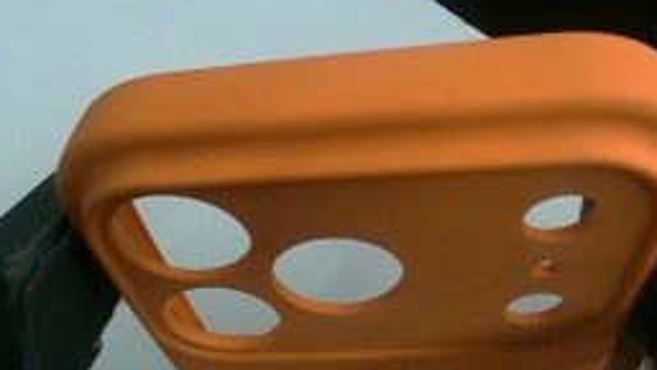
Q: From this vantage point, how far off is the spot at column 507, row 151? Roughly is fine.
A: Close to 6 cm.
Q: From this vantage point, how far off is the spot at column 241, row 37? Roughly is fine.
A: Close to 32 cm.
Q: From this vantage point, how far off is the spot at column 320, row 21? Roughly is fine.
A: Close to 36 cm.
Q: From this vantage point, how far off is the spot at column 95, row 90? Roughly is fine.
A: Close to 26 cm.
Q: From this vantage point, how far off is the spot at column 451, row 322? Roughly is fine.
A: Close to 8 cm.
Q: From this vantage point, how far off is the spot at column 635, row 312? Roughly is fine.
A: Close to 9 cm.
